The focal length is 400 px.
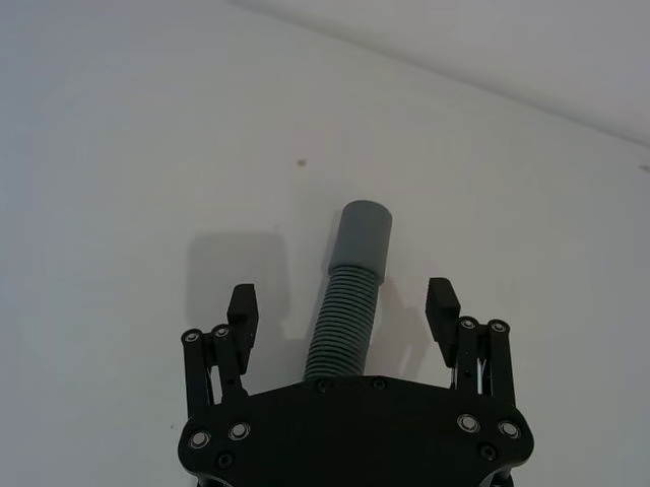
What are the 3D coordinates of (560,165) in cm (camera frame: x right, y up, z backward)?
(18.4, 6.1, -31.2)

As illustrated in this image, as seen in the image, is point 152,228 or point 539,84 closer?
point 152,228

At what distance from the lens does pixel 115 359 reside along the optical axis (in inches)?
7.34

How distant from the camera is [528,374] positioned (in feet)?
0.663

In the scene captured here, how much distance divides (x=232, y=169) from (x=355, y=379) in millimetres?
174

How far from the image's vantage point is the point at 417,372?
198 millimetres

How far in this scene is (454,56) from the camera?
34.7 centimetres

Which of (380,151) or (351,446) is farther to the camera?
(380,151)

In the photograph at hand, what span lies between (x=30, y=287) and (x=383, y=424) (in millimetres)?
192

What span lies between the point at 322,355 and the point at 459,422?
0.068 metres

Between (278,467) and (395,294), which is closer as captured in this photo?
(278,467)

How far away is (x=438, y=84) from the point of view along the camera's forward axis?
34.5 centimetres

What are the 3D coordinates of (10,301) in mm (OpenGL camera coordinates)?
(-156, -29, -195)

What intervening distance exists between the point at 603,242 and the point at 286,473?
271 millimetres

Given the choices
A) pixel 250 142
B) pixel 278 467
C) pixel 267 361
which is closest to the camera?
pixel 278 467

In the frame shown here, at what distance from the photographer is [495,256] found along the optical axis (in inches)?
9.95

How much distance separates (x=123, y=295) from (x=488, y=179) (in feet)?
0.831

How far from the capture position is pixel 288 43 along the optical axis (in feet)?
1.082

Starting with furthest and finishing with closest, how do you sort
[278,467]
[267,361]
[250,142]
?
[250,142]
[267,361]
[278,467]

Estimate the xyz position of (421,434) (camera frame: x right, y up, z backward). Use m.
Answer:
(0.024, -0.048, -0.100)

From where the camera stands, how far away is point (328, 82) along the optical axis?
312 millimetres

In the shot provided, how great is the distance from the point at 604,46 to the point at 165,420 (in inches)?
14.93

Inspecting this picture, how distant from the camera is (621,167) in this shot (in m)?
0.316
